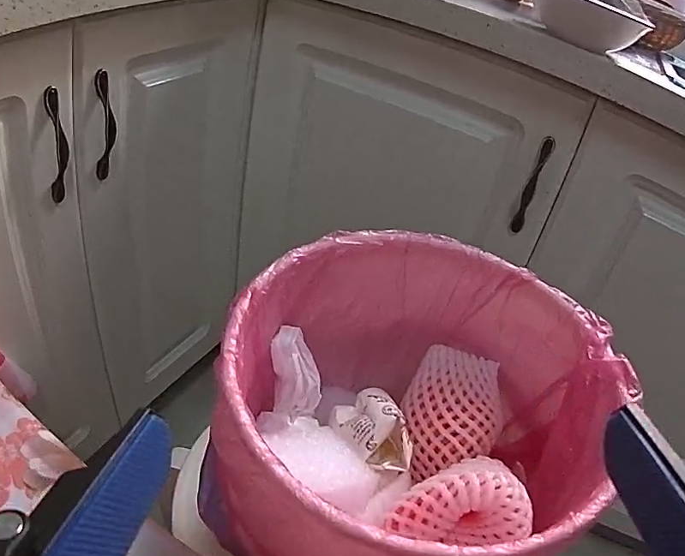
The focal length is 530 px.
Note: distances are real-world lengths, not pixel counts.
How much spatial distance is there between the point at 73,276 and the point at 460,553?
553 mm

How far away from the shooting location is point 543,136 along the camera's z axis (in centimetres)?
54.9

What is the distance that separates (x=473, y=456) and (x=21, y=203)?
0.48 m

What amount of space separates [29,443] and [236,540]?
0.13m

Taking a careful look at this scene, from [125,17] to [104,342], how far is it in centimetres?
43.4

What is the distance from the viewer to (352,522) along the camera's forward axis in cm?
19.5

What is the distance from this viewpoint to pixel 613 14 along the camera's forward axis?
0.42 m

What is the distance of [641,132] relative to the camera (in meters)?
0.48

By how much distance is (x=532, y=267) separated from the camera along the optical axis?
0.64 metres

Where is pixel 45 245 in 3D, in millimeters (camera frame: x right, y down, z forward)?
(-330, -34, 518)

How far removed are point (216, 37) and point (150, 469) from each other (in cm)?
61.7

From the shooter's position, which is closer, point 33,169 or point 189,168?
point 33,169

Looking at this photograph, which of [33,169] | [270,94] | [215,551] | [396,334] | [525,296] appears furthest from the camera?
[270,94]

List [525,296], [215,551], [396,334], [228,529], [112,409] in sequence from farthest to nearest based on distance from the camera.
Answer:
[112,409]
[396,334]
[525,296]
[215,551]
[228,529]

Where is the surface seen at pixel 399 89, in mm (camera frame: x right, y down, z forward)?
(68, -230, 615)

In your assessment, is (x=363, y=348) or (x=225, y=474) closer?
(x=225, y=474)

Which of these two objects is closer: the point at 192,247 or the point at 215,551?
the point at 215,551

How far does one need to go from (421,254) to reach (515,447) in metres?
0.16

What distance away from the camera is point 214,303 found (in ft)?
3.01

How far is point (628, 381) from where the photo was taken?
0.28 metres

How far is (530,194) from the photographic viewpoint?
1.859 ft

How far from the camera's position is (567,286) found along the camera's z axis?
2.033 ft

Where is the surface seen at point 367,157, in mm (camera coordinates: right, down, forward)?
(31, -158, 680)
